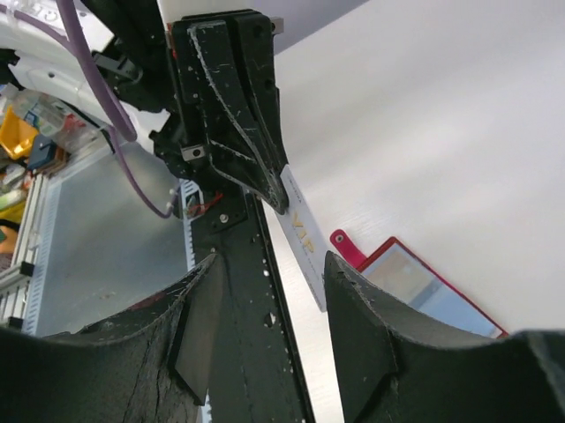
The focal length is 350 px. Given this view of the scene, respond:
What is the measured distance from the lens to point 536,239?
1.171ft

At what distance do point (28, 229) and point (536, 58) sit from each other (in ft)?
3.315

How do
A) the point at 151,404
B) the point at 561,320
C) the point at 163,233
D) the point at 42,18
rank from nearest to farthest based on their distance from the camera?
the point at 151,404 < the point at 561,320 < the point at 42,18 < the point at 163,233

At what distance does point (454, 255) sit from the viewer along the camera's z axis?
0.384m

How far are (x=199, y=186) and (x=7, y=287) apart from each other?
0.502 meters

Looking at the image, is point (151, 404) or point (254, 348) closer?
point (151, 404)

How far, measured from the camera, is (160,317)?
0.080 m

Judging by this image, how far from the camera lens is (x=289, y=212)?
21.5 centimetres

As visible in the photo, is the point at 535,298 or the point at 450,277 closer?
the point at 535,298

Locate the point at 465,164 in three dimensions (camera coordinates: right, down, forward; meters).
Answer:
(0.227, -0.062, 0.426)

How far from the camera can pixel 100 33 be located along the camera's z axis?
0.338 meters

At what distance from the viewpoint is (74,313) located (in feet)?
1.958

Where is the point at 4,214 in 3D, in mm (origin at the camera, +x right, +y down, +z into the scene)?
(-1745, 1, 2148)

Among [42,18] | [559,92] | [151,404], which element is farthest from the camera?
[559,92]

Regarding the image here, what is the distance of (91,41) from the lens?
1.107 ft

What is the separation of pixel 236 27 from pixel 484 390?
0.220 metres

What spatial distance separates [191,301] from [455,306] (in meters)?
0.338

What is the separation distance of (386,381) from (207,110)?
0.207 metres

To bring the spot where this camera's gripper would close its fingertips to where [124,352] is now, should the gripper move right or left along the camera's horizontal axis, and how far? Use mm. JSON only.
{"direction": "left", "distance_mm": 20}

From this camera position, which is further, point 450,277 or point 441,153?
point 441,153

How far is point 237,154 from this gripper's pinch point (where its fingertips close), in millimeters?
115

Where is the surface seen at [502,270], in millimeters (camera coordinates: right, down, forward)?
(230, 58, 357)

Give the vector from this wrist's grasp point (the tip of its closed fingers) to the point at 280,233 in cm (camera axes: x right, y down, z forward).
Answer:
(0.1, 0.7, 35.0)

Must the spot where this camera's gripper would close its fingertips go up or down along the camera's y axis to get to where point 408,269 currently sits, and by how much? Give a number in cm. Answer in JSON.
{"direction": "down", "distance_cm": 4.2}

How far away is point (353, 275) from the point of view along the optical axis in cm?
11.7

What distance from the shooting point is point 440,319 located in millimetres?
354

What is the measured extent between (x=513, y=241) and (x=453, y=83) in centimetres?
24.8
